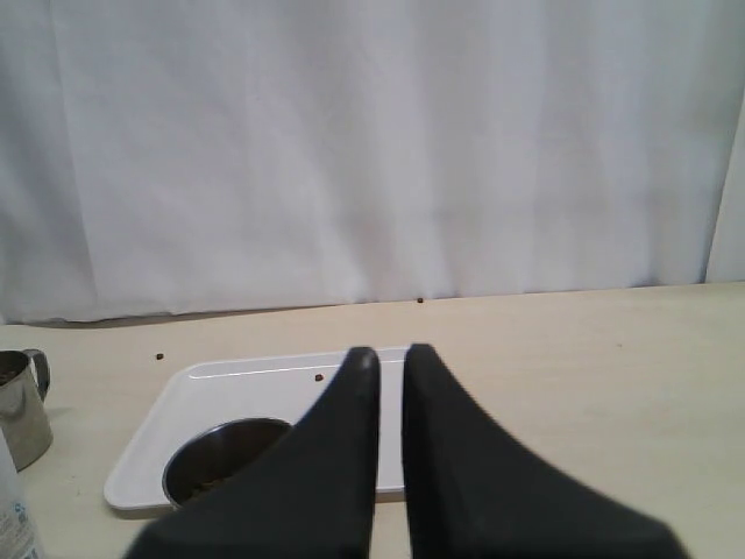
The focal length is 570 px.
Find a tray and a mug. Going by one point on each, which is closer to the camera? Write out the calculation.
Tray: pixel (207, 395), depth ≈ 56.2 cm
Mug: pixel (25, 422), depth ≈ 47.5 cm
Depths: 47.5 < 56.2
Closer: mug
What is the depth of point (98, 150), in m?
0.66
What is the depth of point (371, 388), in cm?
9.7
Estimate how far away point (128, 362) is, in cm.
64.8
